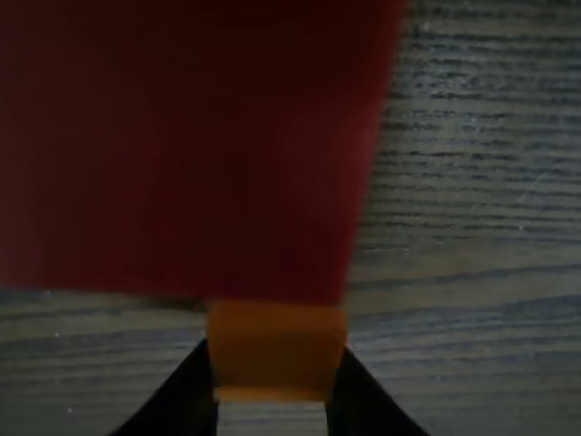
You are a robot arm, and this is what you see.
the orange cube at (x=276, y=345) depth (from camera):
8.0 cm
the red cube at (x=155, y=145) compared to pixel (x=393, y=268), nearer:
the red cube at (x=155, y=145)
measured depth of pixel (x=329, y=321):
8.1 cm
